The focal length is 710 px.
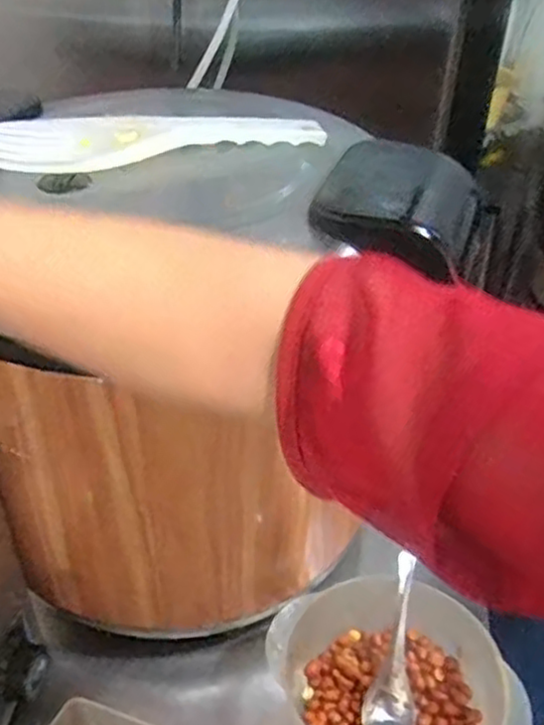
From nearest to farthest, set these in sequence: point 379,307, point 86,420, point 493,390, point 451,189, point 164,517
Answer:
1. point 493,390
2. point 379,307
3. point 86,420
4. point 164,517
5. point 451,189

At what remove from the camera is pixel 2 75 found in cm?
81.3

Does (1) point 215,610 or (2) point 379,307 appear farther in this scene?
(1) point 215,610

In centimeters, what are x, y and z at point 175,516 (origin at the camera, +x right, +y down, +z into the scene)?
(-6.6, 10.5, 48.0)

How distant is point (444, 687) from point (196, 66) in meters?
0.660

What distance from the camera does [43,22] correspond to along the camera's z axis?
0.810 m

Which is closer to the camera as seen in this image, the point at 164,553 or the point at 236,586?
the point at 164,553

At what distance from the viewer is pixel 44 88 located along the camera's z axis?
838 mm

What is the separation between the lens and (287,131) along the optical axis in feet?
1.789

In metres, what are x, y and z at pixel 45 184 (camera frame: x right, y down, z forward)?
(-0.152, -0.119, 0.480)

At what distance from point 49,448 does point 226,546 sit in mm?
154

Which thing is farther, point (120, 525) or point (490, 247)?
point (490, 247)

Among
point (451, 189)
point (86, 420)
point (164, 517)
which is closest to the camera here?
point (86, 420)

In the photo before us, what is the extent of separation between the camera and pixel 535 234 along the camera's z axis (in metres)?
0.543

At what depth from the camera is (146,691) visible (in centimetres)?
57.8

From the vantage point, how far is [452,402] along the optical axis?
0.757ft

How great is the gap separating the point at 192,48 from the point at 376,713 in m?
0.671

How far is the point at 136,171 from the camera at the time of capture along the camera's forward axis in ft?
1.628

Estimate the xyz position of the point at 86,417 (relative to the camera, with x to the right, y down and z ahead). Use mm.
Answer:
(-113, 34, 433)

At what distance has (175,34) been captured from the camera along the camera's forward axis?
0.764 metres

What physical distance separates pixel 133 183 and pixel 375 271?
0.275 m

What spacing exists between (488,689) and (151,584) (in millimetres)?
274

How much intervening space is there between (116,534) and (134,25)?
572 mm
